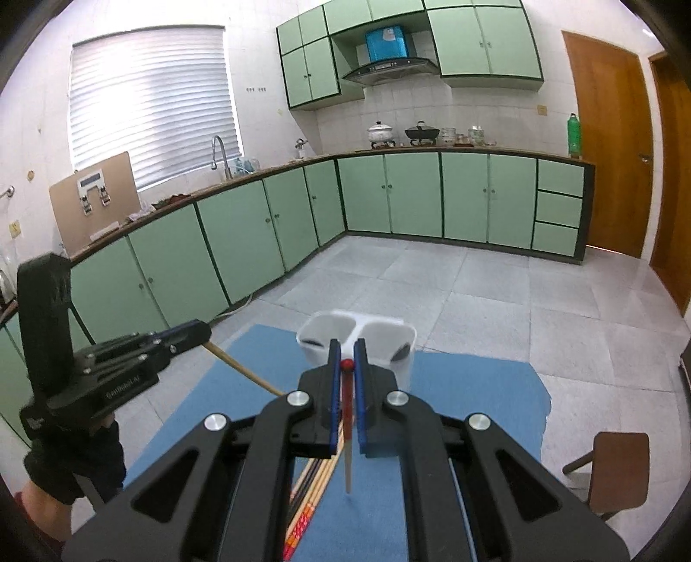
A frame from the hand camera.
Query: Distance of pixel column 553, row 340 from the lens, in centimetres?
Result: 95.5 cm
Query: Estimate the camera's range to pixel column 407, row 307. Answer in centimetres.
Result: 140.4 cm
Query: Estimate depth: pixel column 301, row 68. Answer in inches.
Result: 74.7 in
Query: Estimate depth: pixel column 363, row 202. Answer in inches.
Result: 88.5 in
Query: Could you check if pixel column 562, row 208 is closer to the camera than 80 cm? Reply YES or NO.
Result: NO
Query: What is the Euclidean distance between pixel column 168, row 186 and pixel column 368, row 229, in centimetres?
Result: 172.7 cm
